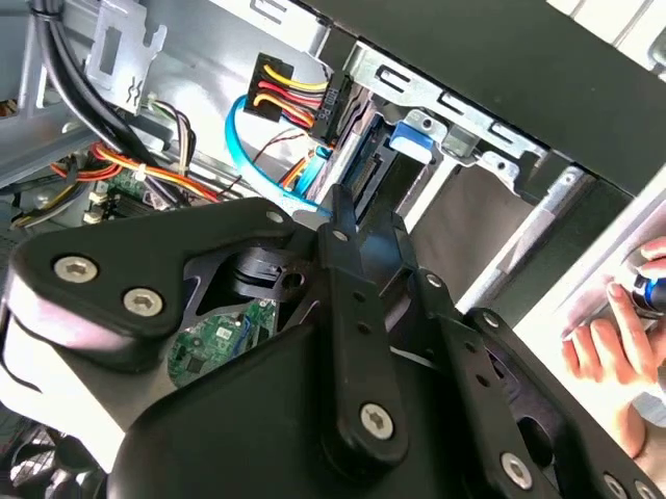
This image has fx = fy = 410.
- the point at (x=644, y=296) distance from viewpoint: 36.2 centimetres
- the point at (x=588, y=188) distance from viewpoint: 15.6 centimetres
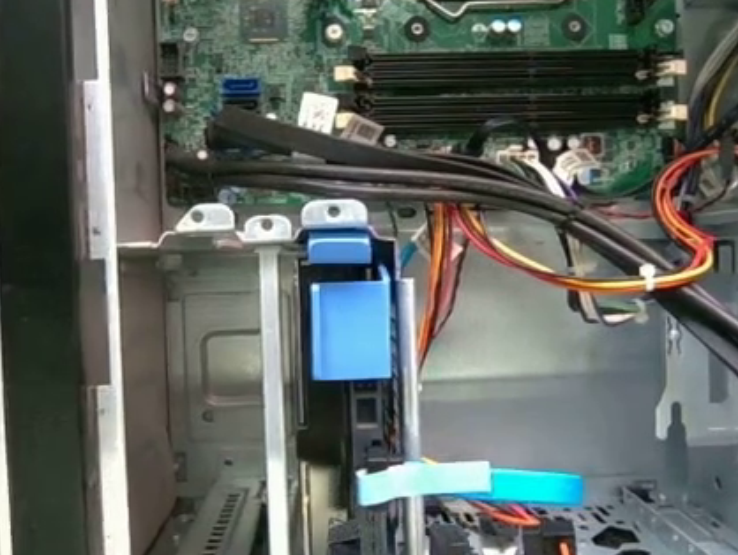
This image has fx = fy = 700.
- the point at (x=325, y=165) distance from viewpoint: 25.9 centimetres
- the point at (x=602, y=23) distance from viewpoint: 33.4 centimetres
